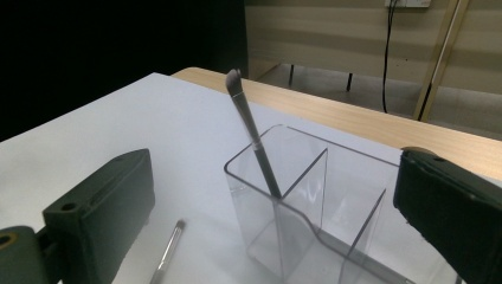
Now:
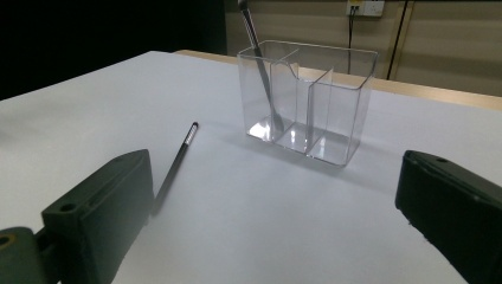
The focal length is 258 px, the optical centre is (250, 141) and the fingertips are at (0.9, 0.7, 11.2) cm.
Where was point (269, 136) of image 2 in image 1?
[278, 269]
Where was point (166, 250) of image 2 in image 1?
out of view
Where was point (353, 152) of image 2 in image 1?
out of view
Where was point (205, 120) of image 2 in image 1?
[194, 211]
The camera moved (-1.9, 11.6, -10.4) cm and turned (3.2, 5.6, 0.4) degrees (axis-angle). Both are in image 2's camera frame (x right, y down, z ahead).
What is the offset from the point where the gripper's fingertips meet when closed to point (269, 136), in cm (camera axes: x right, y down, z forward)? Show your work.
Match in image 1: (278, 269)
Lens distortion: small
With the camera's turn undone = (278, 269) rotated by (-3.2, -5.6, -0.4) degrees = (254, 287)
Shift in y = 287 - 136 = 151 px
Pixels from centre = 287 - 141 = 146 px
Depth = (focal length · move down - pixels from centre · move ahead) / shift = (258 · 11.6 - 146 · (-10.4)) / 151 = (2992.8 - (-1518.4)) / 151 = 4511.2 / 151 = 29.9 cm
Right of the camera = (x - centre x) · depth / focal length = (269 - 250) · 29.9 / 258 = 2.2 cm
Down from the camera = (y - centre y) · depth / focal length = (136 - 141) · 29.9 / 258 = -0.6 cm
Offset = (right, down, depth) - fingertips = (2.2, -0.6, 29.9) - (0.9, 0.7, 11.2) = (1.3, -1.3, 18.7) cm
Between the fingers? no
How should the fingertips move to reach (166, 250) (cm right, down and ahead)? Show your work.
Match in image 1: out of view, so can't triangulate
Depth by eye ≈ 19.8 cm
Right of the camera = (x - centre x) · depth / focal length = (166 - 250) · 19.8 / 258 = -6.4 cm
Down from the camera = (y - centre y) · depth / focal length = (250 - 141) · 19.8 / 258 = 8.4 cm
Offset = (right, down, depth) - fingertips = (-6.4, 8.4, 19.8) - (0.9, 0.7, 11.2) = (-7.3, 7.7, 8.6) cm
Between the fingers? no
